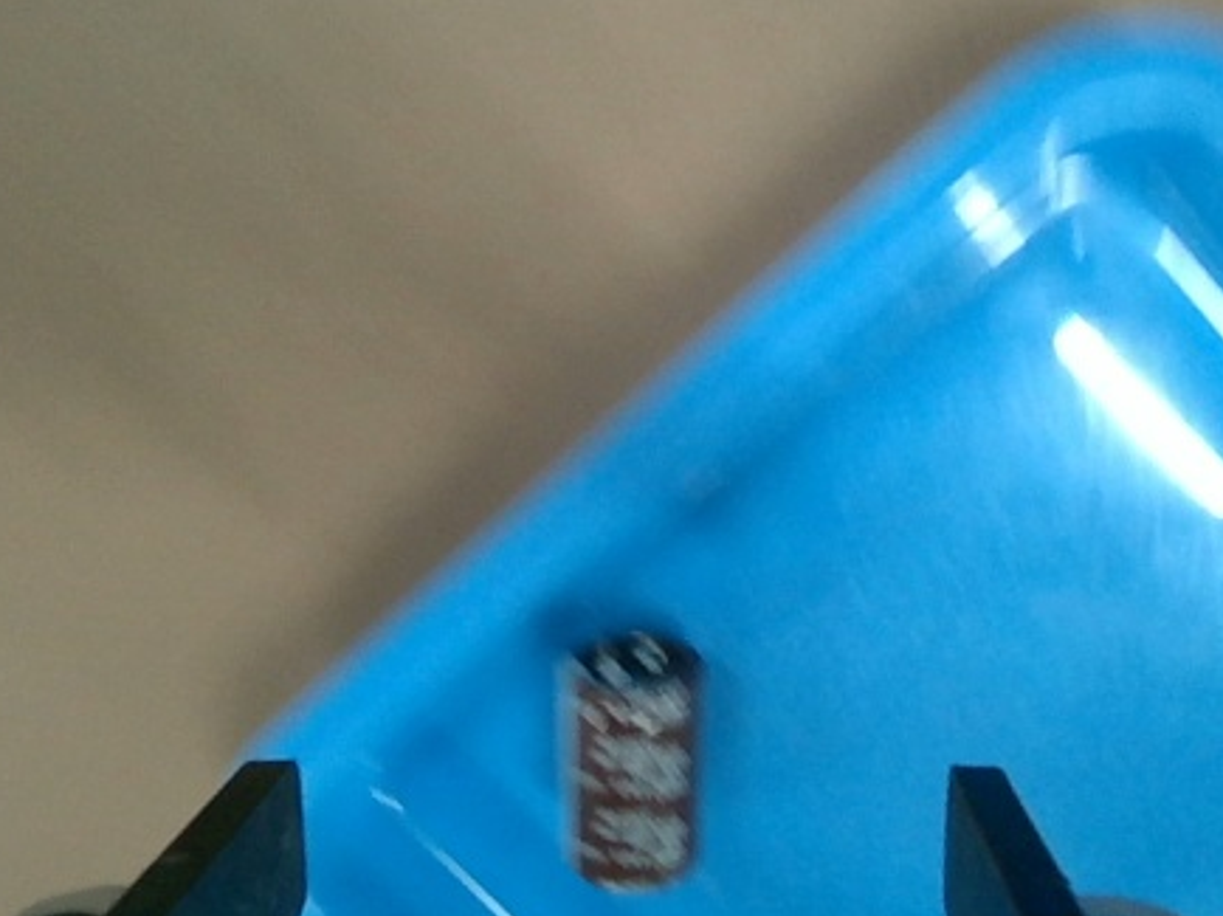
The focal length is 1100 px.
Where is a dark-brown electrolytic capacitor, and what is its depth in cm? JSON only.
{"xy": [638, 759], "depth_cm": 21.0}
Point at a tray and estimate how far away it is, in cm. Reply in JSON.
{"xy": [1134, 655], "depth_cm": 23.3}
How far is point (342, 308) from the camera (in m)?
0.230
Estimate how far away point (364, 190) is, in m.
0.224
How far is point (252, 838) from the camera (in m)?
0.133
